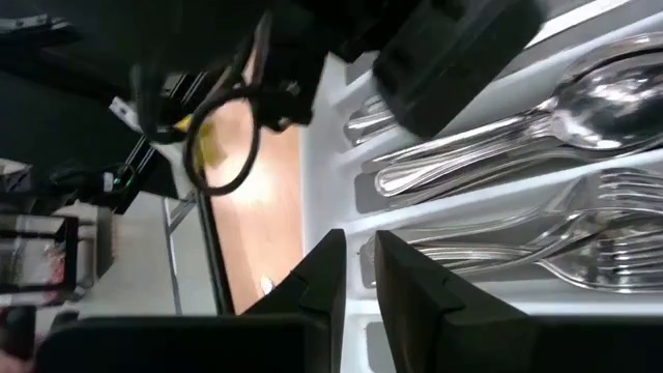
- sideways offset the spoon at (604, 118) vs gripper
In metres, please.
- 0.114 m right.
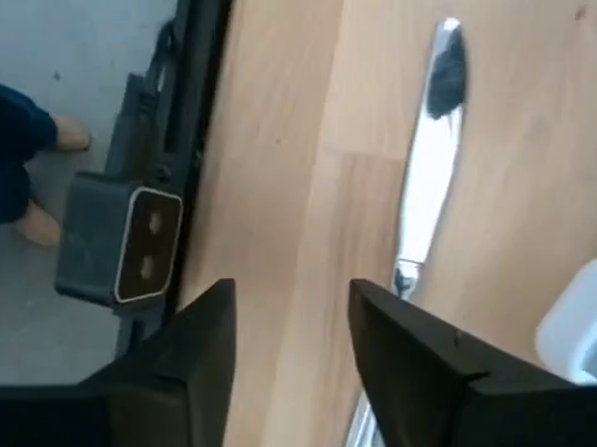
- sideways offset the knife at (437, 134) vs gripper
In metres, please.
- 0.068 m right.
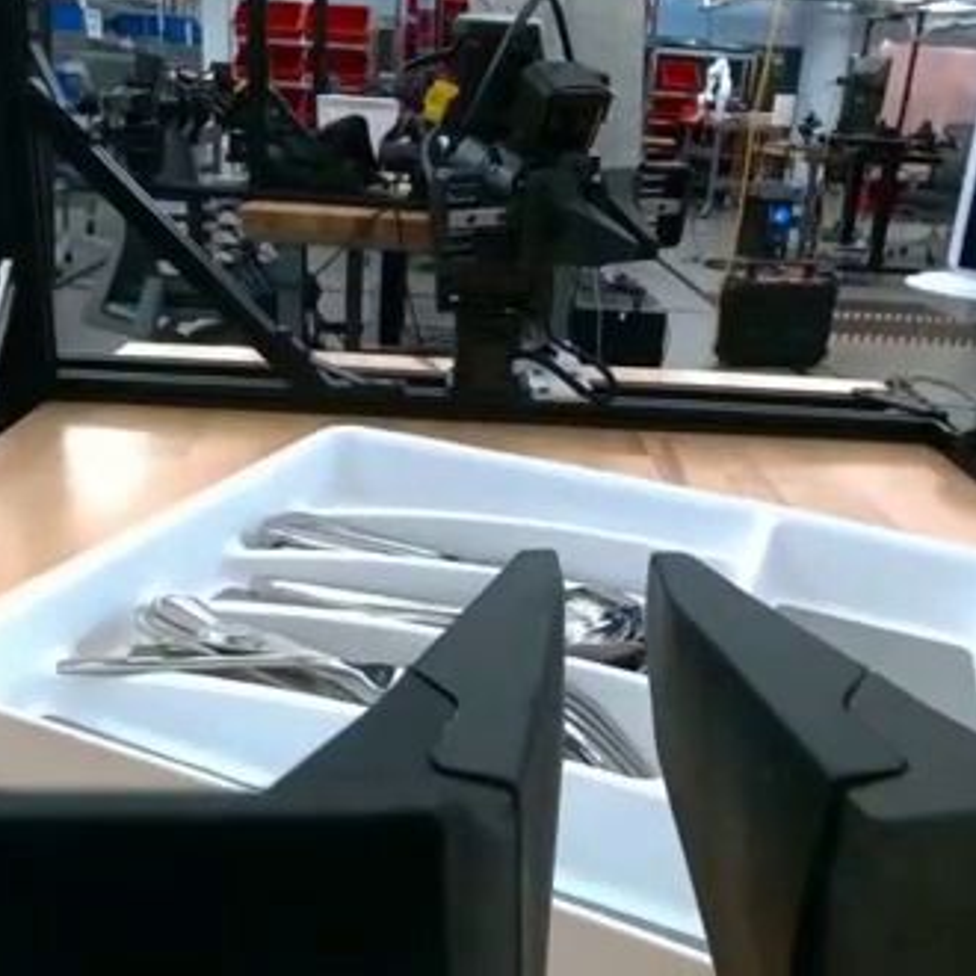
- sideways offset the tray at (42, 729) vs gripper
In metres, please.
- 0.154 m left.
